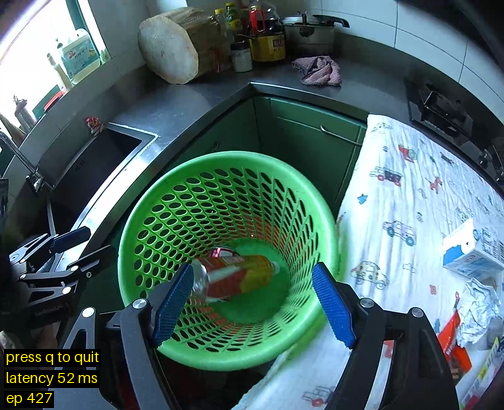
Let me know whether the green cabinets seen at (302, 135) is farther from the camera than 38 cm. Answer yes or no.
yes
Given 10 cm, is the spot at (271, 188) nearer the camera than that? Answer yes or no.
no
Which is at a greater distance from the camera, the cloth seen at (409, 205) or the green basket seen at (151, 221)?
the green basket
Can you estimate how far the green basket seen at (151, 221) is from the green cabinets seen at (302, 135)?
around 45.1 cm
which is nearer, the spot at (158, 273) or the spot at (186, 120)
the spot at (158, 273)
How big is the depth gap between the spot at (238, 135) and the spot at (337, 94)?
around 15.6 cm
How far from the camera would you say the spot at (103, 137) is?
around 49.3 cm
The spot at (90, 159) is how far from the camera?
around 48.5 cm
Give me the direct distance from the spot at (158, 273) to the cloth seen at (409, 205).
around 37.4 cm
